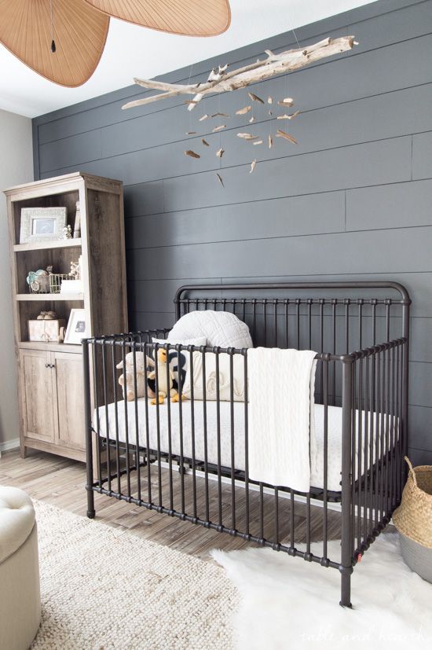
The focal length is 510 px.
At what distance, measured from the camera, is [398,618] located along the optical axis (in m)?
1.62

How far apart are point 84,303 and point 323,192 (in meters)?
1.58

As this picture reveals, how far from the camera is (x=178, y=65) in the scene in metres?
2.90

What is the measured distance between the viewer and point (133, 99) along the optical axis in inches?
124

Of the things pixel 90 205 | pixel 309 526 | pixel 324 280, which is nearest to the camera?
pixel 309 526

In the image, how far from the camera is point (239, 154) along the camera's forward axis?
273cm

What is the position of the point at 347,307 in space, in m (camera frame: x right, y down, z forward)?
(0.62, -0.08, 2.37)

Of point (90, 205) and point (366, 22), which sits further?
point (90, 205)

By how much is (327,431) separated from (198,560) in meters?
0.77

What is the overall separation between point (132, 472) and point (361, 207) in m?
2.00

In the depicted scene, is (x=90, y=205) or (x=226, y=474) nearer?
(x=226, y=474)

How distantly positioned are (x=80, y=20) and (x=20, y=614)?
164 cm

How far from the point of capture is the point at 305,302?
252 cm

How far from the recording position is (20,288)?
3395 millimetres

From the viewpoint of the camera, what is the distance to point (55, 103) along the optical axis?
3447mm

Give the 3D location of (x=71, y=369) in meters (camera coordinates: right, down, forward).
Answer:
(-0.88, 0.27, 3.09)

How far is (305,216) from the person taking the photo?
8.30 ft

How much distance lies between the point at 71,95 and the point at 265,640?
10.5 feet

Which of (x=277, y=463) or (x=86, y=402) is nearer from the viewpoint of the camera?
(x=277, y=463)

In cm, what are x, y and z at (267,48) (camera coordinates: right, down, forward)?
(26, -141, 259)

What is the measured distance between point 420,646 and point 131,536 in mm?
1235

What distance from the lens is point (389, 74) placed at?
2.24m

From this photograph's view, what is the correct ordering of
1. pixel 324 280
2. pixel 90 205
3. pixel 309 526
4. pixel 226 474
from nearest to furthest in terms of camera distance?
pixel 309 526 < pixel 226 474 < pixel 324 280 < pixel 90 205
